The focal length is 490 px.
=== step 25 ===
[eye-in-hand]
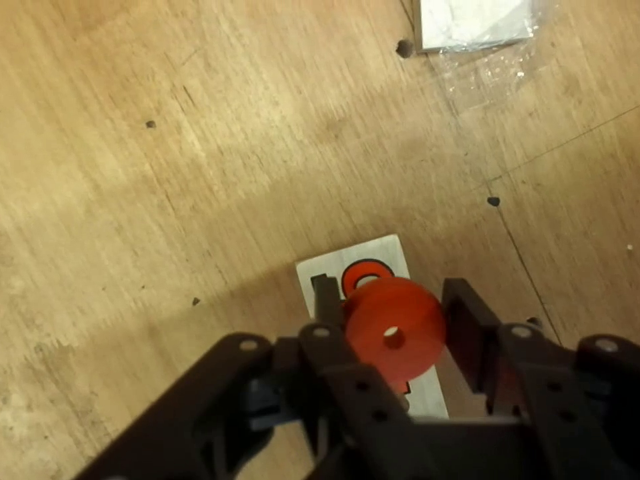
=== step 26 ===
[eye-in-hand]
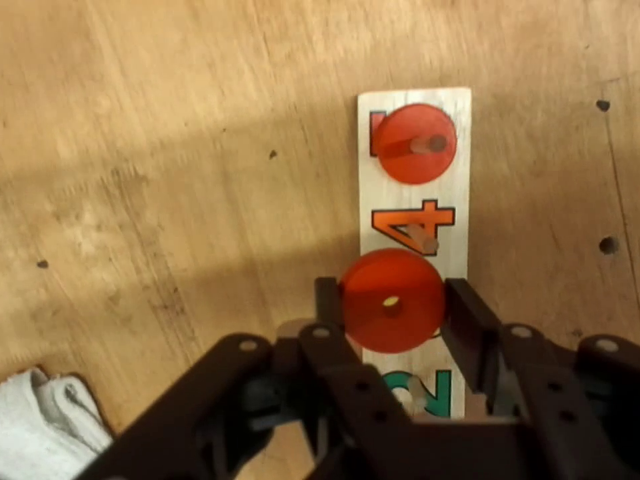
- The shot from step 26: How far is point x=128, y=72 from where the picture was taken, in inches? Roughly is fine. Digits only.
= 10
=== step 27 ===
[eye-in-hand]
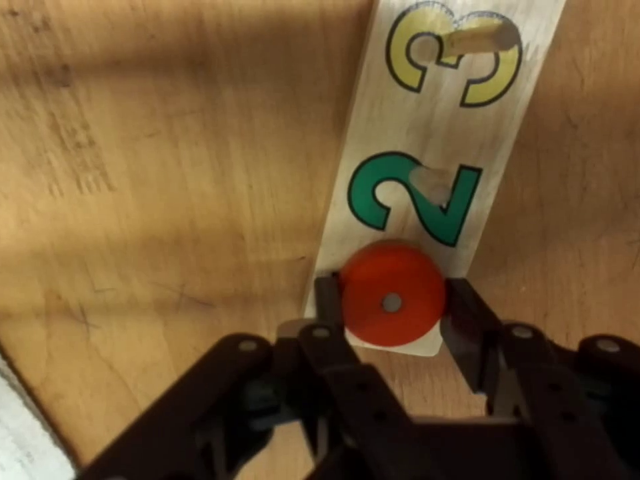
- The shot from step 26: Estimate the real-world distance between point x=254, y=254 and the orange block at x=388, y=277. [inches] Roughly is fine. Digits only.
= 5
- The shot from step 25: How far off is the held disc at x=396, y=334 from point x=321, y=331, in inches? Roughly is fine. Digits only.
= 2
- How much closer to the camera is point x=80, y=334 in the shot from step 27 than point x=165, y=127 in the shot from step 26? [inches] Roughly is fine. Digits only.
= 3
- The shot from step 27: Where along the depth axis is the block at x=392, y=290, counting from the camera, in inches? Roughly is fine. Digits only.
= 6
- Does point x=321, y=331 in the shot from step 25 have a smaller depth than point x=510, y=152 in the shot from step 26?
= yes
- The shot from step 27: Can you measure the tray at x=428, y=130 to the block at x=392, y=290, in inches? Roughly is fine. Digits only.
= 2
